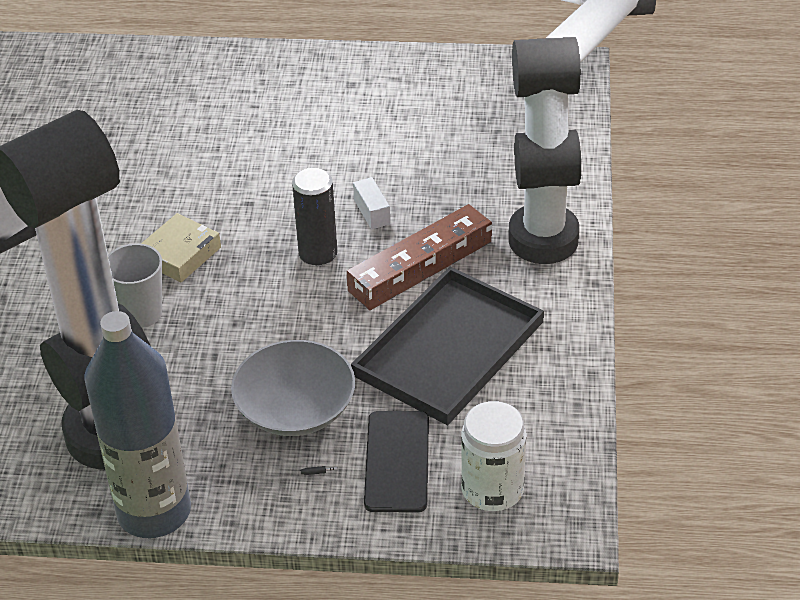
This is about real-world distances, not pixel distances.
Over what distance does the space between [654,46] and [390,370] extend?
2105 millimetres

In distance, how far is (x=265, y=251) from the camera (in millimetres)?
2245

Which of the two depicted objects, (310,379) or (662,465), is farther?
(662,465)

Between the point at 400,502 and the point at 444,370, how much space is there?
0.727 feet

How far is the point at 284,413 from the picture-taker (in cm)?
202.7

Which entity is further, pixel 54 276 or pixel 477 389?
pixel 477 389

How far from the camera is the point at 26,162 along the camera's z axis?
1.66 m

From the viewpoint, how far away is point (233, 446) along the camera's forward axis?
78.59 inches

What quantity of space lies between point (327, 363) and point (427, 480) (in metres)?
0.21

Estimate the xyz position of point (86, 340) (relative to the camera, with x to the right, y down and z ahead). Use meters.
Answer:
(-0.353, 0.046, 1.850)

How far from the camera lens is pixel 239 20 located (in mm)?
4082

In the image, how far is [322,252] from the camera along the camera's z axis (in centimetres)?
220.1

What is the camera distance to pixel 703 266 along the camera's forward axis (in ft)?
11.18

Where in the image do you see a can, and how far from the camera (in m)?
(315,216), 2.155 m

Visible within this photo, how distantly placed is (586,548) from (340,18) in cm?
243.9

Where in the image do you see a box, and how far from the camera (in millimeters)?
[371, 203], 2259 millimeters

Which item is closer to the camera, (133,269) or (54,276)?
(54,276)

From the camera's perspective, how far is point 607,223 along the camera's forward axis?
7.443 ft

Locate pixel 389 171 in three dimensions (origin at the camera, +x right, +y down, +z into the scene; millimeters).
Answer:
(-15, -184, 2360)
